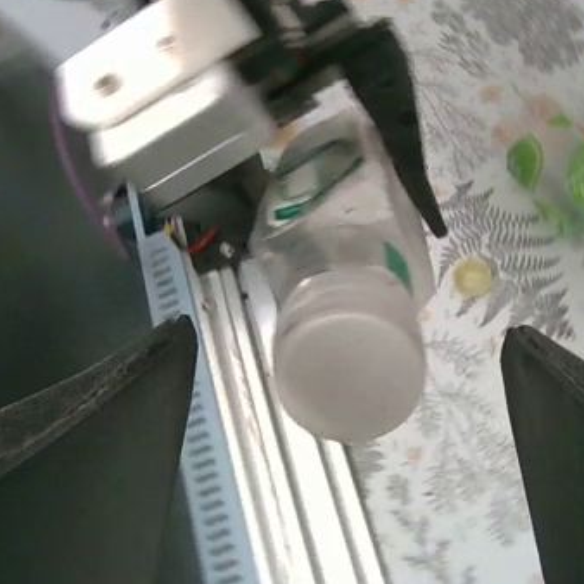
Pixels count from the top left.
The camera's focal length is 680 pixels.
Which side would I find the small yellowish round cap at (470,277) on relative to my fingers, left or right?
right
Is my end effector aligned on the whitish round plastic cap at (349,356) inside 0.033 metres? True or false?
true
